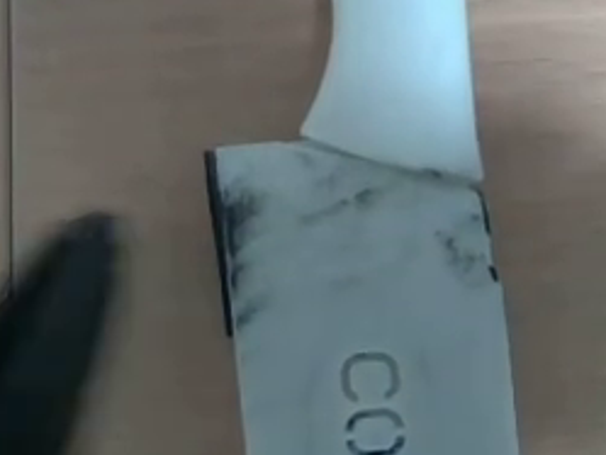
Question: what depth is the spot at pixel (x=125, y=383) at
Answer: roughly 15.1 centimeters

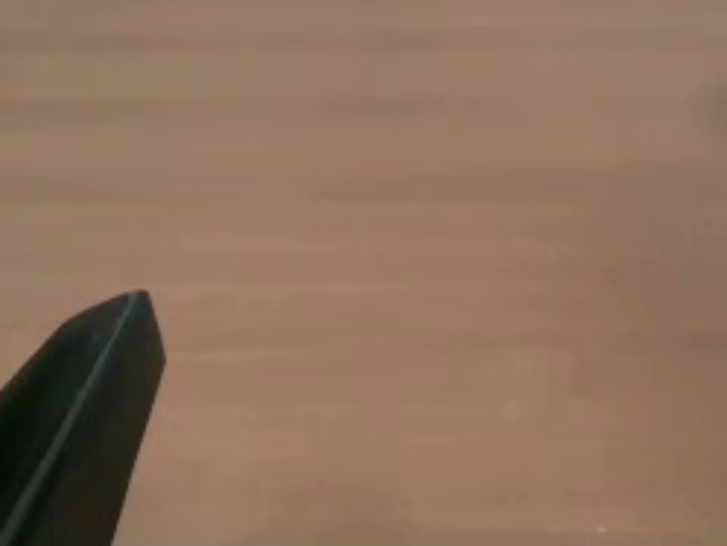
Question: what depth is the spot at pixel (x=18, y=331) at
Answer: roughly 49.9 centimeters

